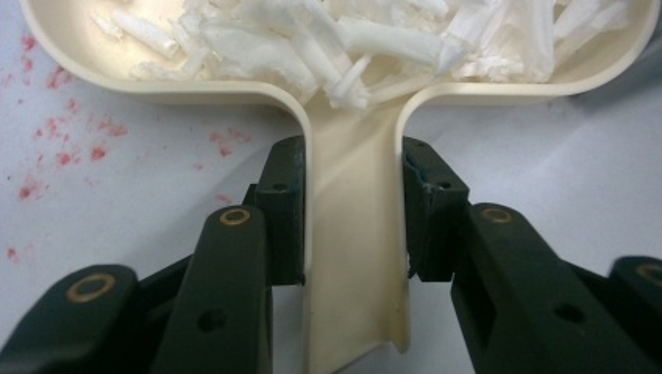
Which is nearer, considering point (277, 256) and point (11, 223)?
point (277, 256)

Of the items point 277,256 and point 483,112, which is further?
point 483,112

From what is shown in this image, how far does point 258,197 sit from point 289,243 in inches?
0.46

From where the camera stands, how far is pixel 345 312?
94mm

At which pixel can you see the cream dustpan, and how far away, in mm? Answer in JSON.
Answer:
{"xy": [356, 257], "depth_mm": 94}

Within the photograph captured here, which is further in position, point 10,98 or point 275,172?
point 10,98

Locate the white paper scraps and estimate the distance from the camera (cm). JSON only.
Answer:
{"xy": [350, 39], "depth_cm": 8.4}

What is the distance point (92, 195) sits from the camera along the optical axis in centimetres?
10.7

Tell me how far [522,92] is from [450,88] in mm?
19

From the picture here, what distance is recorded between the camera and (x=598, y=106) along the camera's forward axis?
0.117 m

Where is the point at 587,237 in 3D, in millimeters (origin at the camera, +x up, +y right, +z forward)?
(-17, 87, 114)

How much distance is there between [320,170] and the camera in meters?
0.096

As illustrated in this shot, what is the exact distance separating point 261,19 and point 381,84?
35 millimetres

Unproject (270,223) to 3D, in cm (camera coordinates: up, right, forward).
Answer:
(-0.7, -1.2, 6.8)

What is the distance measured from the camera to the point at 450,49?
83mm

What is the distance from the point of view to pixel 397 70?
90 millimetres

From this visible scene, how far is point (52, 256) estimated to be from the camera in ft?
0.347

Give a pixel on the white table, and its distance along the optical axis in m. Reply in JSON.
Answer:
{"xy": [116, 194], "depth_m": 0.107}

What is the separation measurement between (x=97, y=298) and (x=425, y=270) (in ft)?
0.200

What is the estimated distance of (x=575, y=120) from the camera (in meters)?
0.116
